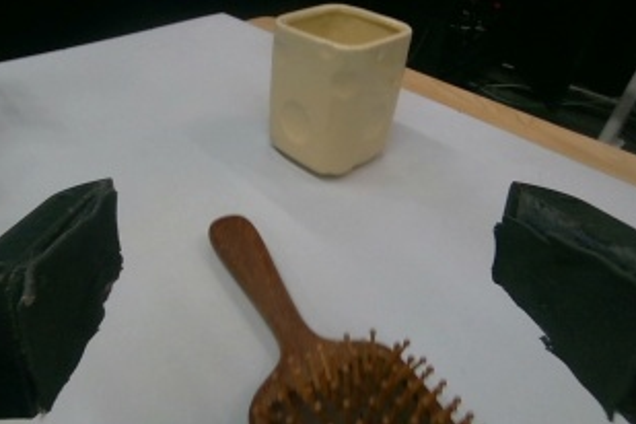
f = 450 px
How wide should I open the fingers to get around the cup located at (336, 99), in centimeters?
Close to 9.7 cm.
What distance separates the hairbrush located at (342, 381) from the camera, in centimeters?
I'd estimate 19.5 cm.
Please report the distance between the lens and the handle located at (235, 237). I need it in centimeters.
Close to 27.8 cm.
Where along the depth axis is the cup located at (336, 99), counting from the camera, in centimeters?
Somewhere near 31.0 cm.
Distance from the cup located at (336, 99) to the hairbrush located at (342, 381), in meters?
It's about 0.184 m.
